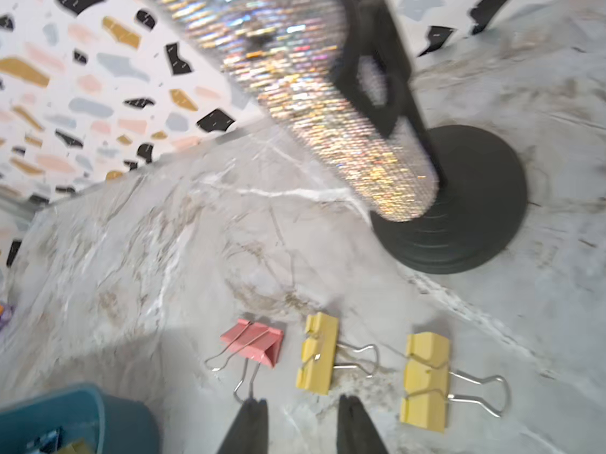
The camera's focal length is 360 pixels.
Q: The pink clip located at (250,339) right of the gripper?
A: No.
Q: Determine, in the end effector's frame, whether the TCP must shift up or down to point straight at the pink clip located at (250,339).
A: Down.
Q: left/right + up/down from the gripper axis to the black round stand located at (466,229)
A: 4.3 inches to the right / 1.3 inches down.
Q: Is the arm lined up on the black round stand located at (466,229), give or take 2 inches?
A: No.
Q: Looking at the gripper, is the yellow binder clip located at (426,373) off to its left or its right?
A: Right.
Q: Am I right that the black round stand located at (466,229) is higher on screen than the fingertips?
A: Yes.
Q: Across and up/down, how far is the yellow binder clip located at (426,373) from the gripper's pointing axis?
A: 2.9 inches to the right / 3.6 inches down.
